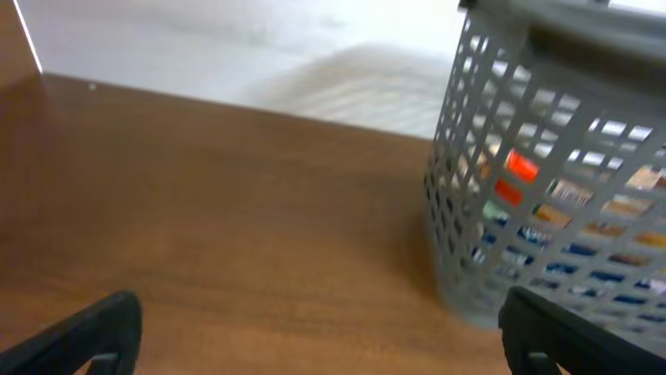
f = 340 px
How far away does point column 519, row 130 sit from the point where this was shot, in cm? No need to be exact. In this image, the depth of point column 519, row 130 is roughly 22 cm.
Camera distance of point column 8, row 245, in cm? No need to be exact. From the viewpoint of this photo, point column 8, row 245 is 33 cm away.
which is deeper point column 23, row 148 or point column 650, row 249 Comparing point column 650, row 249 and point column 23, row 148, the more distant object is point column 23, row 148.
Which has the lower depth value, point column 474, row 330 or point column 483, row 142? Between point column 474, row 330 and point column 483, row 142, the one that comes first in depth is point column 483, row 142.
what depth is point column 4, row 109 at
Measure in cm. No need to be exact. The z-distance from the camera to point column 4, row 109 is 51 cm.
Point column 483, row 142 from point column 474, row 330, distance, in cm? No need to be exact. Point column 474, row 330 lies at a distance from point column 483, row 142 of about 20 cm.
